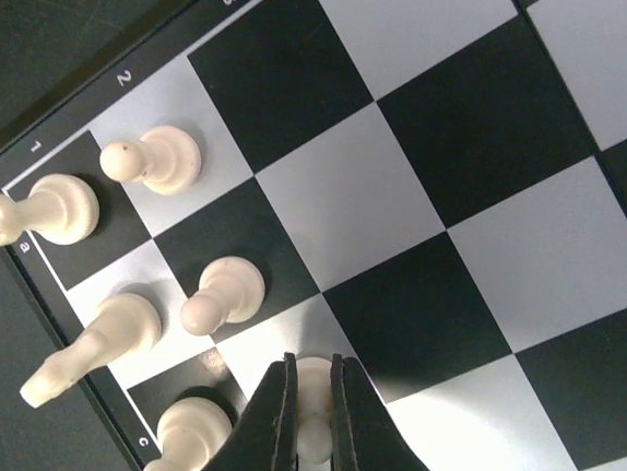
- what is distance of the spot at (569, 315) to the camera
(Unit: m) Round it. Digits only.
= 0.09
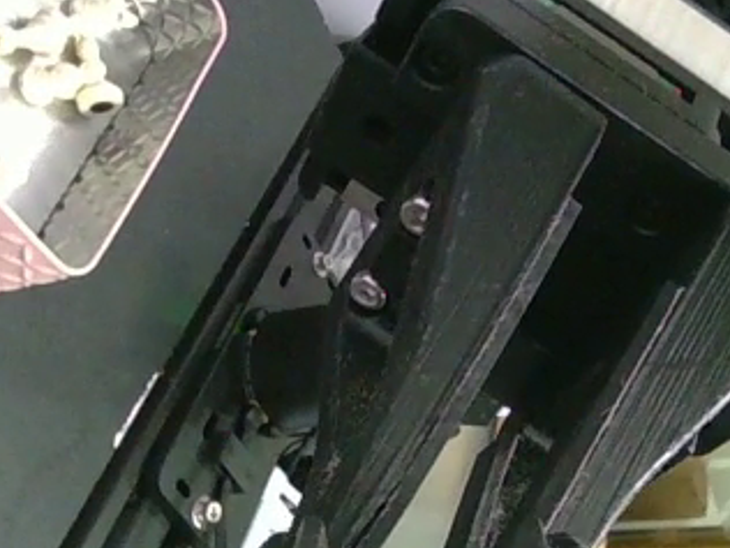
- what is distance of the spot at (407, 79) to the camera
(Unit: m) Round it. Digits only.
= 0.14
